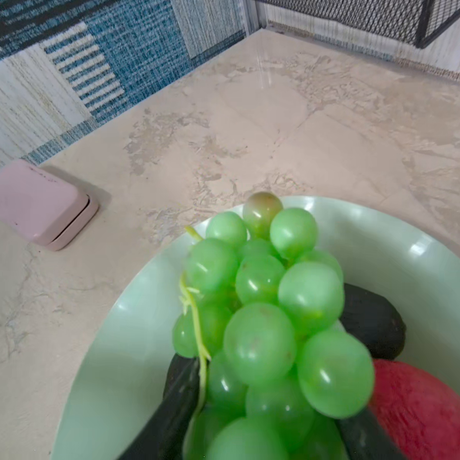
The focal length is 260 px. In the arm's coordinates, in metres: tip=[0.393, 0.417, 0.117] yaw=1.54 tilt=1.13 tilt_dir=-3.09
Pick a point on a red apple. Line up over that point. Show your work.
Red apple: at (424, 414)
Going straight down, the gripper lands at: (285, 403)
Gap right in the picture ~ 0.060 m
Gap up in the picture ~ -0.011 m
Picture right, in the arm's axes = (cos(yaw), sin(yaw)) = (cos(1.54), sin(1.54)) = (0.031, 1.000)
Picture up, in the arm's axes = (-sin(yaw), cos(yaw)) = (-1.000, 0.031)
Move = gap right * picture right + gap up * picture up = 0.060 * (0.031, 1.000) + (-0.011) * (-1.000, 0.031) = (0.013, 0.060) m
Target = tip + move = (0.393, 0.417) + (0.013, 0.060) = (0.406, 0.477) m
Length of the move = sqrt(0.013**2 + 0.060**2) = 0.061 m
Already lined up (within 0.02 m)? 0.061 >= 0.02, so no
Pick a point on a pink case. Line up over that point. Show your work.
Pink case: at (33, 204)
Going straight down, the gripper lands at: (285, 403)
Gap right in the picture ~ -0.264 m
Gap up in the picture ~ 0.175 m
Picture right, in the arm's axes = (cos(yaw), sin(yaw)) = (cos(1.54), sin(1.54)) = (0.031, 1.000)
Picture up, in the arm's axes = (-sin(yaw), cos(yaw)) = (-1.000, 0.031)
Move = gap right * picture right + gap up * picture up = -0.264 * (0.031, 1.000) + 0.175 * (-1.000, 0.031) = (-0.183, -0.259) m
Target = tip + move = (0.393, 0.417) + (-0.183, -0.259) = (0.210, 0.158) m
Length of the move = sqrt((-0.183)**2 + (-0.259)**2) = 0.317 m
Already lined up (within 0.02 m)? 0.317 >= 0.02, so no
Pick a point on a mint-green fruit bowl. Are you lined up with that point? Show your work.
Mint-green fruit bowl: at (457, 278)
Going straight down, the gripper lands at: (285, 403)
Gap right in the picture ~ 0.098 m
Gap up in the picture ~ 0.044 m
Picture right, in the arm's axes = (cos(yaw), sin(yaw)) = (cos(1.54), sin(1.54)) = (0.031, 1.000)
Picture up, in the arm's axes = (-sin(yaw), cos(yaw)) = (-1.000, 0.031)
Move = gap right * picture right + gap up * picture up = 0.098 * (0.031, 1.000) + 0.044 * (-1.000, 0.031) = (-0.041, 0.099) m
Target = tip + move = (0.393, 0.417) + (-0.041, 0.099) = (0.352, 0.516) m
Length of the move = sqrt((-0.041)**2 + 0.099**2) = 0.107 m
Lined up (within 0.02 m)? 0.107 >= 0.02, so no
